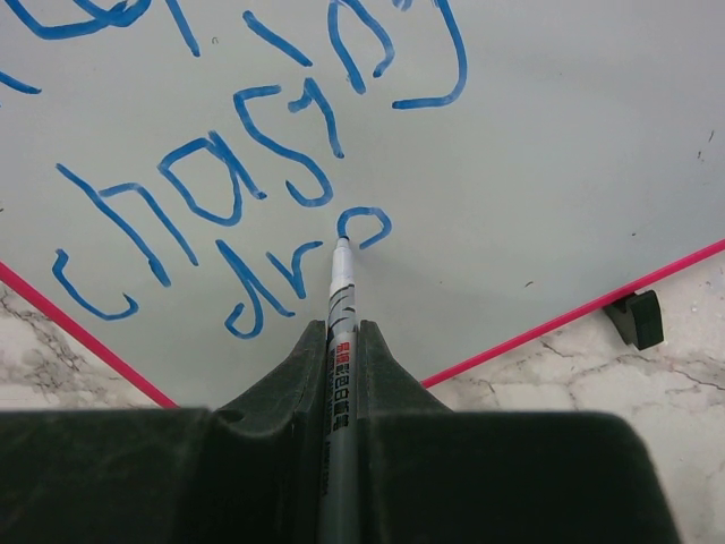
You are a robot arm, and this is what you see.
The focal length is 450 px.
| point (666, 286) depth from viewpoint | 9.2 inches |
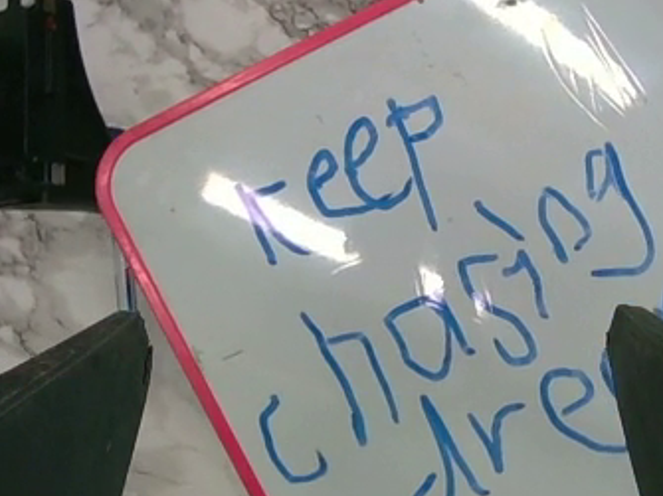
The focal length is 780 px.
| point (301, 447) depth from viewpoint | 12.5 inches |
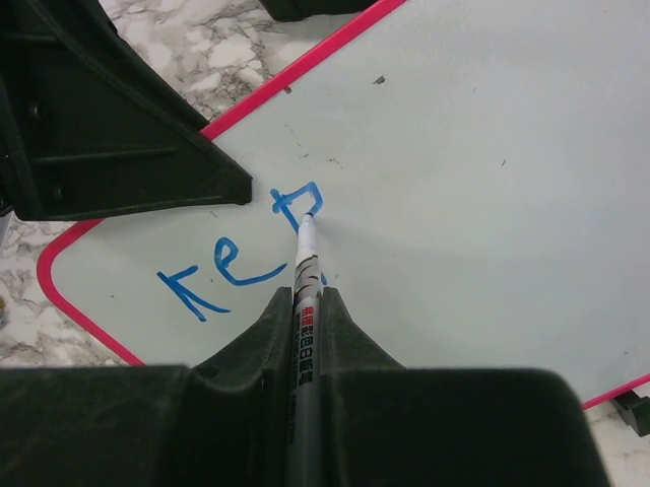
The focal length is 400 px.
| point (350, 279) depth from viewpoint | 7.8 inches |
